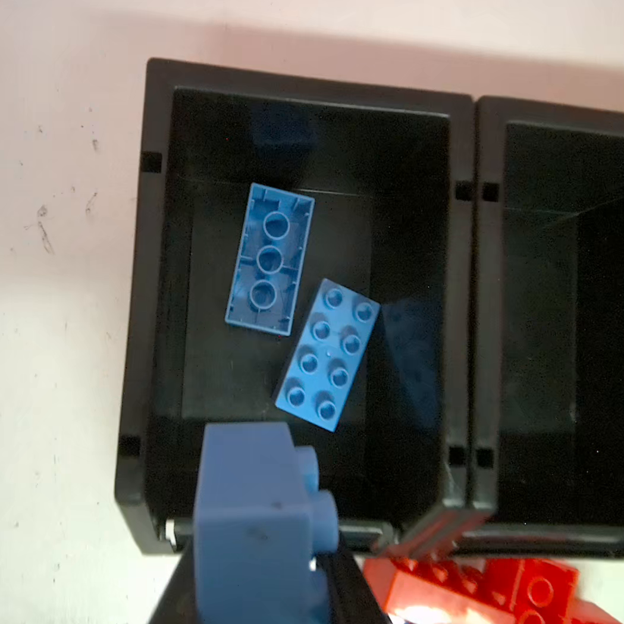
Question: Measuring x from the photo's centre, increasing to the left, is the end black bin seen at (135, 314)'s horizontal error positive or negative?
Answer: Positive.

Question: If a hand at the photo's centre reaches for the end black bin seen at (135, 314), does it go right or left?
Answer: Left.

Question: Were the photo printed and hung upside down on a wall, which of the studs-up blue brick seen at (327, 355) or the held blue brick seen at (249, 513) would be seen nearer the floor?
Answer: The studs-up blue brick.

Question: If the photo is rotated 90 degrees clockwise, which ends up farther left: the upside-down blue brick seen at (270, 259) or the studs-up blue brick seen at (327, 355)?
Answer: The studs-up blue brick.

